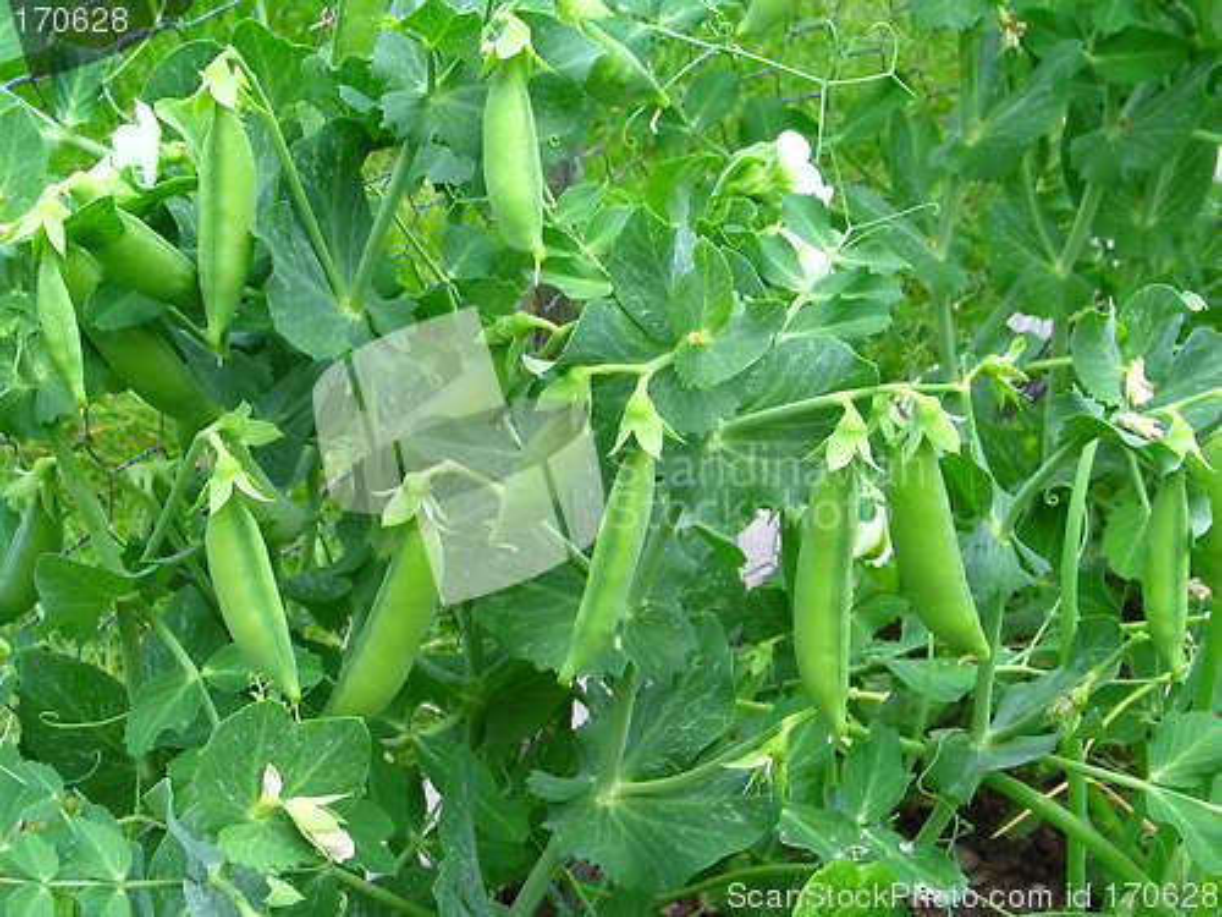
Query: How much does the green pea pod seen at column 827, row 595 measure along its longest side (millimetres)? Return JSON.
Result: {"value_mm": 72}
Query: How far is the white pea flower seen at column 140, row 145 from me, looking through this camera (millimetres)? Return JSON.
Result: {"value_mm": 581}
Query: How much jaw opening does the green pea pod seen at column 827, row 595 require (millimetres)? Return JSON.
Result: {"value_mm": 16}
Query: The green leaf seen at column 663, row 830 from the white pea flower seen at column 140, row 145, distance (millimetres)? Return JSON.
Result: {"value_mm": 267}
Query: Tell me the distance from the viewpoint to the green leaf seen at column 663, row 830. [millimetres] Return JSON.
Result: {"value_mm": 630}
